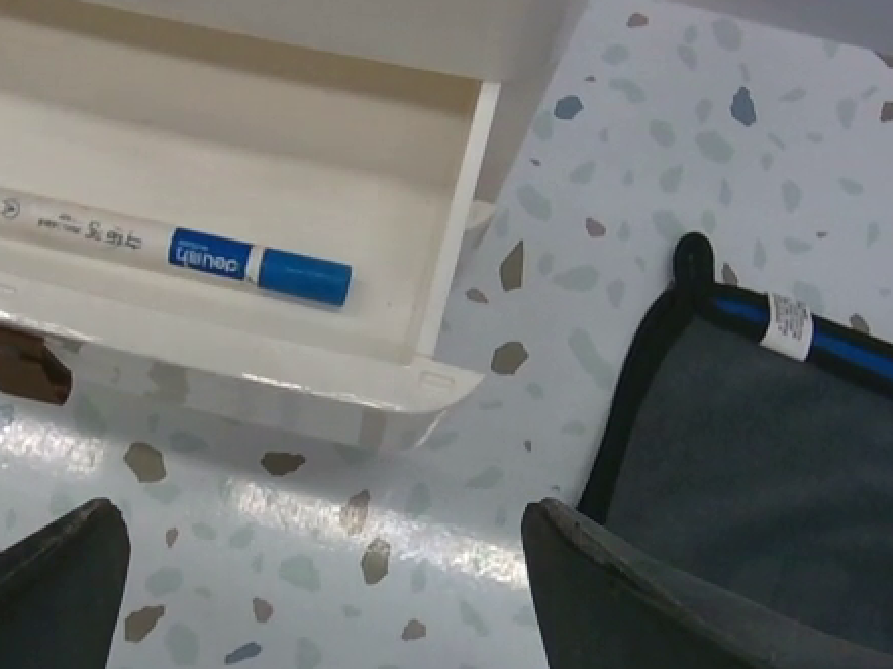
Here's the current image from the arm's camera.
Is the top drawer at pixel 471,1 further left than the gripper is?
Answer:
No
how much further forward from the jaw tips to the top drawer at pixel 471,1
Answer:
5.1 inches
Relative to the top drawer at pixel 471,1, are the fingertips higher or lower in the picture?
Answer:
Lower
